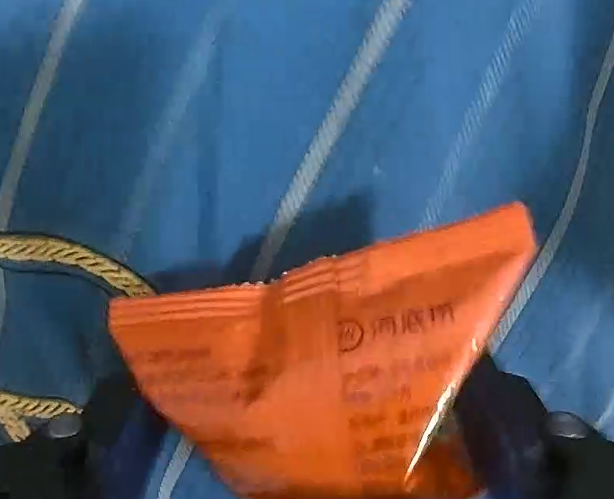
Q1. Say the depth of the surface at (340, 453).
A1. 9.1 cm.

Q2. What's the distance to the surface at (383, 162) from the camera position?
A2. 12.8 cm.

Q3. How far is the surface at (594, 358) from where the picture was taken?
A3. 15.7 cm.

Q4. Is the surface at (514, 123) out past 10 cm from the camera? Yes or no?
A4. Yes.

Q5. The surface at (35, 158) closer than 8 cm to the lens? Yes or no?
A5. No.

